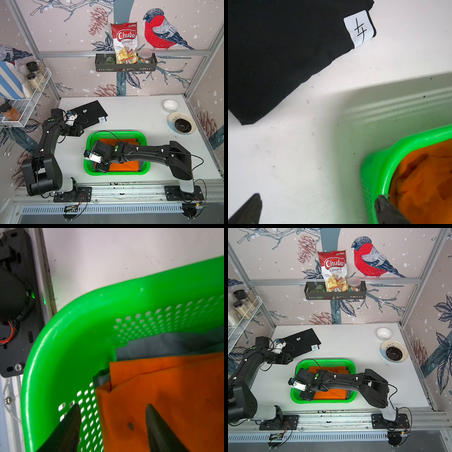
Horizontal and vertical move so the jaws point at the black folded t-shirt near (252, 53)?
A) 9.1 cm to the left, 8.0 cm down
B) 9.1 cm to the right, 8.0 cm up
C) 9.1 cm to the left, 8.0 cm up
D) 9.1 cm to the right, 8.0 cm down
C

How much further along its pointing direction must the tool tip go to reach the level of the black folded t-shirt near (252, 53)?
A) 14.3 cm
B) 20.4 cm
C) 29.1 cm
A

